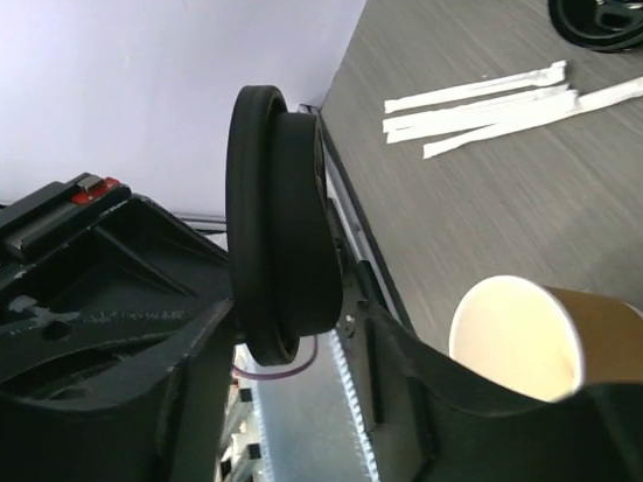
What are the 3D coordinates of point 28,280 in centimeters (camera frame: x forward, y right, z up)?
(15.5, -10.3, -1.4)

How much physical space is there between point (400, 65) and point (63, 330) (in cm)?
46.9

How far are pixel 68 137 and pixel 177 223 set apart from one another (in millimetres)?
643

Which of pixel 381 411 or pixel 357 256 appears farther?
pixel 357 256

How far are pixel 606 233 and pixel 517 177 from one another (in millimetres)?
86

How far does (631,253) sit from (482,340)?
10.8 cm

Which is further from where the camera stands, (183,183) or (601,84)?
(183,183)

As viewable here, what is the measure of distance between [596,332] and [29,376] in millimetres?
248

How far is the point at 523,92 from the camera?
0.363 m

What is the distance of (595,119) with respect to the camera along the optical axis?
1.014ft

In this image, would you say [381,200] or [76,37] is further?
[76,37]

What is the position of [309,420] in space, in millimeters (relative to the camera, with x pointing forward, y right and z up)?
(684, -18, -273)

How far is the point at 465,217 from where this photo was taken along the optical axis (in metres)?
0.415

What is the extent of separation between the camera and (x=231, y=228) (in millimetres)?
111

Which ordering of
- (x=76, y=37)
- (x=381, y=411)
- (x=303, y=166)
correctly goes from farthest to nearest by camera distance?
1. (x=76, y=37)
2. (x=303, y=166)
3. (x=381, y=411)

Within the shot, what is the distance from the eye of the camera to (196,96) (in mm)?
717

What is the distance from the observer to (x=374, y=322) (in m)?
0.117

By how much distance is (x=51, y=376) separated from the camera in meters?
0.155

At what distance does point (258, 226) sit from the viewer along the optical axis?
0.110 metres

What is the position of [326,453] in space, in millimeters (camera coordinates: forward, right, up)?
(630, 6, -298)

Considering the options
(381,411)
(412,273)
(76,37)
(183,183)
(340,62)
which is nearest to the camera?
(381,411)

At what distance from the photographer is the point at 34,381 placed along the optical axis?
0.494 feet

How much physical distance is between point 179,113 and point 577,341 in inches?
26.50
